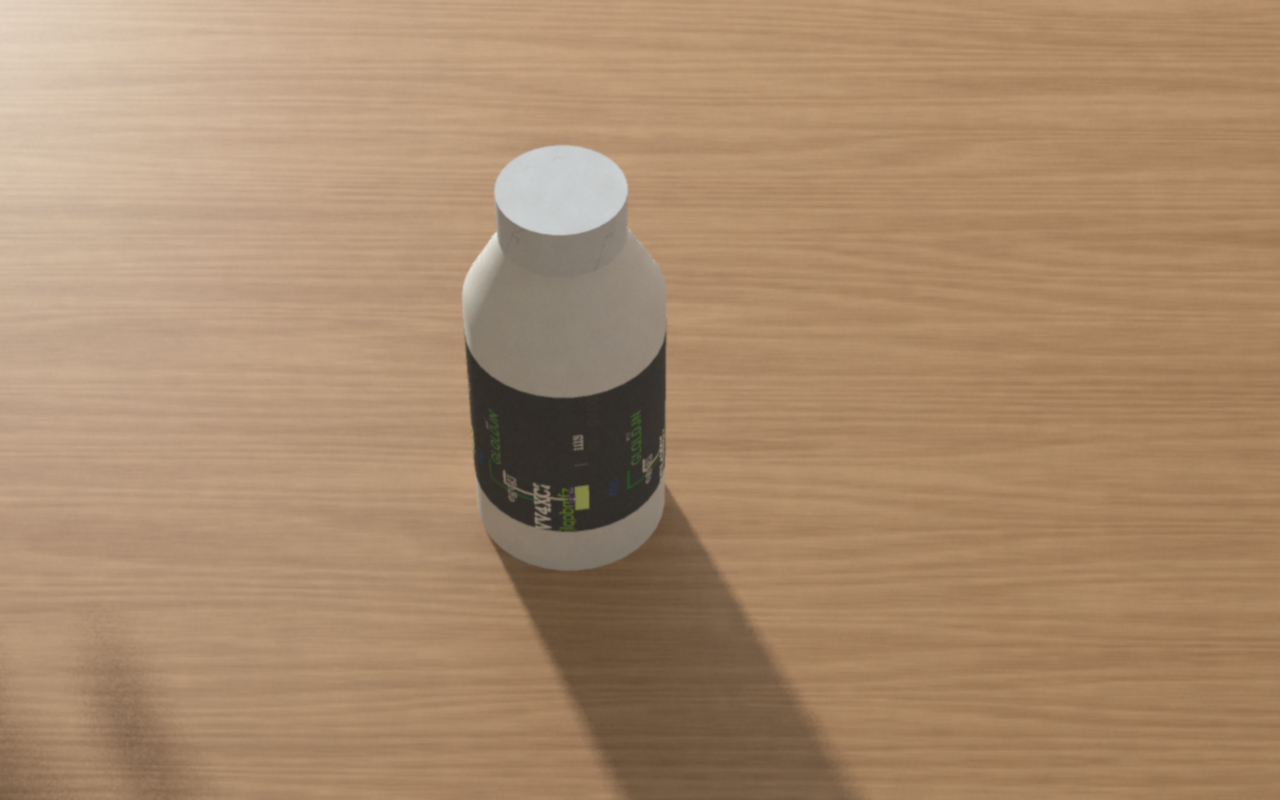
i need the depth for the bottle at pixel (566, 366)
(a) 402 mm (b) 574 mm
=> (b)
The point at (914, 714) closer than 1300 mm to the lens?
(a) No (b) Yes
=> (b)
distance camera the point at (510, 237)
(a) 564 mm (b) 799 mm (c) 398 mm
=> (a)
If I'm looking through this camera, how far away is the point at (360, 785)?
(a) 584 mm (b) 1257 mm (c) 271 mm
=> (a)
From the bottle at pixel (566, 366), how far is the point at (360, 785)?
(a) 191 mm (b) 62 mm (c) 336 mm (d) 109 mm
=> (d)
